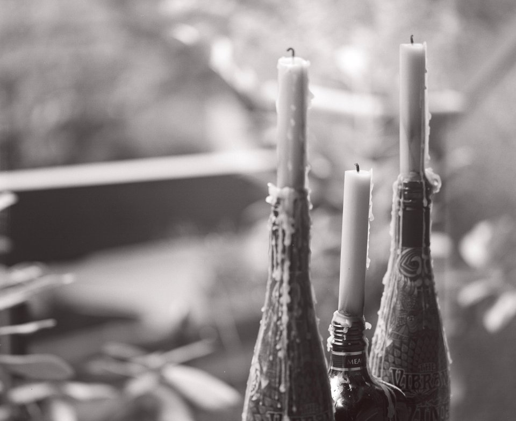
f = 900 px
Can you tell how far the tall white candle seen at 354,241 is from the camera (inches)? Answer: 29.4 inches
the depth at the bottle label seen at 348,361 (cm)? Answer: 73.8 centimetres
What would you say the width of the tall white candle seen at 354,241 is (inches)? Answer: 0.8 inches
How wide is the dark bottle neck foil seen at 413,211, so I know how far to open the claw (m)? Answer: 0.030 metres
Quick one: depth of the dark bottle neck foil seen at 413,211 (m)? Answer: 0.782 metres
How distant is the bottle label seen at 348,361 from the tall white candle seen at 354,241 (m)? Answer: 0.098 metres
